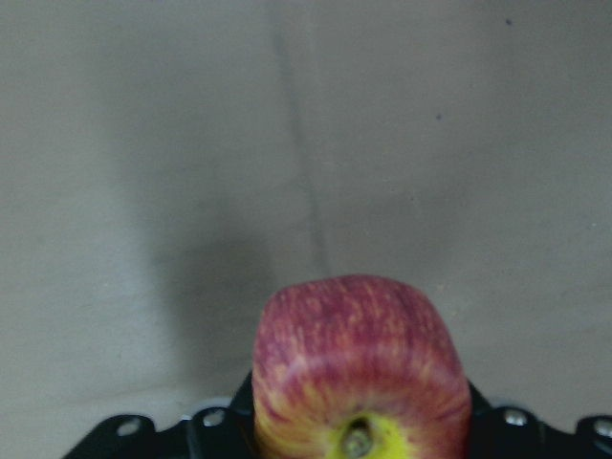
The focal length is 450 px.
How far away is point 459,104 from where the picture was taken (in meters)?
0.181

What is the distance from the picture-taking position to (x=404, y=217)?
0.191 m

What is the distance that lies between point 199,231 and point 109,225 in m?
0.040

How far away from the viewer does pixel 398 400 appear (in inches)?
4.21

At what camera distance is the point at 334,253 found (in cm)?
19.5

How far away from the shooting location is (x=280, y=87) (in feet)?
0.594

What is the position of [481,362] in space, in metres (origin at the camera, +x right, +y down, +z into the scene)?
(0.076, 0.061, 0.204)

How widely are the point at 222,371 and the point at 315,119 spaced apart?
4.82 inches

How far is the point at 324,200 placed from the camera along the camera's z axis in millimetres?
190

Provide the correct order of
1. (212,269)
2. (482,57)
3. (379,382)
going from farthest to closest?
(212,269) → (482,57) → (379,382)

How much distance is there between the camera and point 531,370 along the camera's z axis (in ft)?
0.671

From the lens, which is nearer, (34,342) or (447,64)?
(447,64)

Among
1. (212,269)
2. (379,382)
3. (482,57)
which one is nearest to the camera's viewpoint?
(379,382)

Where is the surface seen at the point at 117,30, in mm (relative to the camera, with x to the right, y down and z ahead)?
(-79, -80, 178)

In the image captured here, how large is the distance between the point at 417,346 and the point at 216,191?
0.115 meters

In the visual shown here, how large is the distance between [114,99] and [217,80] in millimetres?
45

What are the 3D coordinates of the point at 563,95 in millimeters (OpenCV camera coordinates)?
(101, -54, 180)

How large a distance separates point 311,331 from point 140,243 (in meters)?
0.117

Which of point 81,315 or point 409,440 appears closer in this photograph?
point 409,440

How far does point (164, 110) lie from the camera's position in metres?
0.185

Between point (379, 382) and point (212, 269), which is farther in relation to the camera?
point (212, 269)

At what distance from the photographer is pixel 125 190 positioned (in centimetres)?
19.3

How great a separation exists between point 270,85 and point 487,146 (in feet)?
0.303
